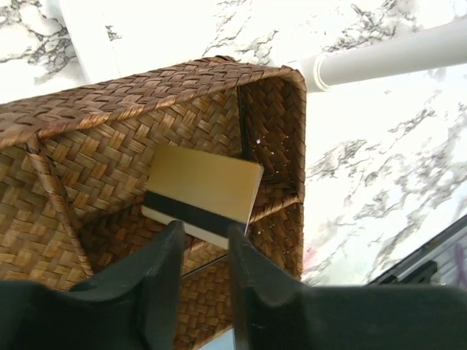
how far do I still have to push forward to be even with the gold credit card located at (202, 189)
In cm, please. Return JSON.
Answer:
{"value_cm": 5.1}
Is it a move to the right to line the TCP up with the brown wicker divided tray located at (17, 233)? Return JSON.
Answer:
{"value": false}
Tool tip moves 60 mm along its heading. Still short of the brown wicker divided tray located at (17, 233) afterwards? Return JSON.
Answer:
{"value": false}
